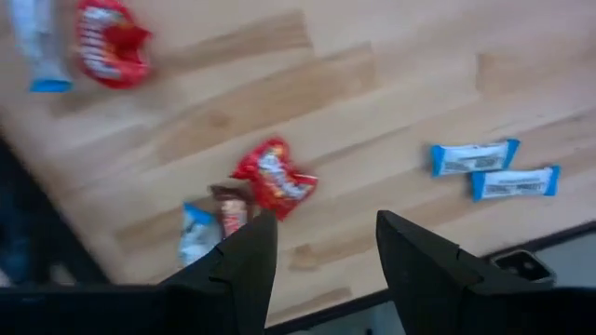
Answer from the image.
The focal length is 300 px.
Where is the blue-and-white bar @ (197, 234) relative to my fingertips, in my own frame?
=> left by 0.110 meters / down by 0.102 meters / forward by 0.156 meters
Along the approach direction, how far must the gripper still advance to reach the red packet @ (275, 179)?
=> roughly 0.161 meters
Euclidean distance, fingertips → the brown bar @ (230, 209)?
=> roughly 0.196 meters
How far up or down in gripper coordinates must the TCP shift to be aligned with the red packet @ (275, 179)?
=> down by 0.047 meters
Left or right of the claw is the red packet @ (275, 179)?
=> left
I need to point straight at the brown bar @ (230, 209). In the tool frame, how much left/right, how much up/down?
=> left by 0.078 meters / down by 0.079 meters
